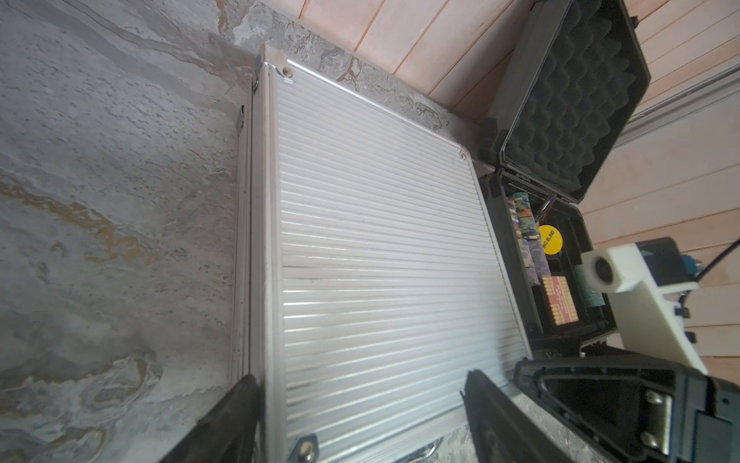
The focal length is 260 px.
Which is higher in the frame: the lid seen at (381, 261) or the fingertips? the lid seen at (381, 261)
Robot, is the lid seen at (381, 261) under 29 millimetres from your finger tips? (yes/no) no
